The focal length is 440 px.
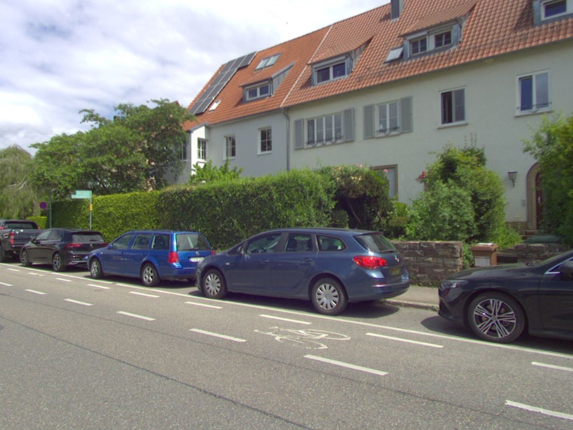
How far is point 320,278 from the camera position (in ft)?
26.2

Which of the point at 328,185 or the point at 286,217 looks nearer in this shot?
the point at 286,217

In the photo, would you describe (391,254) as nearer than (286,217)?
Yes

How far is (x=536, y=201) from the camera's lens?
17.1 metres

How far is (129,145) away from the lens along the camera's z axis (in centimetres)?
2162

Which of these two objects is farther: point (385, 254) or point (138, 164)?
point (138, 164)

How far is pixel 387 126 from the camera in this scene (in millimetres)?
24577

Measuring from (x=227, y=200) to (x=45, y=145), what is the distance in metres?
13.6

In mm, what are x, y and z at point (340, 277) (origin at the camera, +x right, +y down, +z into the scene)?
(889, 1019, 7498)

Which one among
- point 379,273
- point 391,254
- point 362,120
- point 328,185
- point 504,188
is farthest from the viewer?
point 362,120

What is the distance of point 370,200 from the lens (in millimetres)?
16015

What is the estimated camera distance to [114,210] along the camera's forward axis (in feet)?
62.4

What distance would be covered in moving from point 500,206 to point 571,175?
2.47m

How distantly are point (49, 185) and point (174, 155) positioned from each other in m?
8.72

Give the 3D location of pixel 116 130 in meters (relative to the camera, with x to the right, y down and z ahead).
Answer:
(-10.09, -4.88, 25.00)

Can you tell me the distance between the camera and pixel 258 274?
8.34 meters

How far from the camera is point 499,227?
12165mm

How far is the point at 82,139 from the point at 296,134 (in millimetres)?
10970

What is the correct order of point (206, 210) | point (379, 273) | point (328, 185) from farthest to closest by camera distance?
1. point (206, 210)
2. point (328, 185)
3. point (379, 273)

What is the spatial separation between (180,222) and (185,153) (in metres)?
13.8

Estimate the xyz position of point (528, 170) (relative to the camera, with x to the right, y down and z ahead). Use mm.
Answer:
(8862, -1621, 17029)

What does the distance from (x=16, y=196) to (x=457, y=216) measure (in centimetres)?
2719

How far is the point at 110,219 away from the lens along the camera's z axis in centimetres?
1908
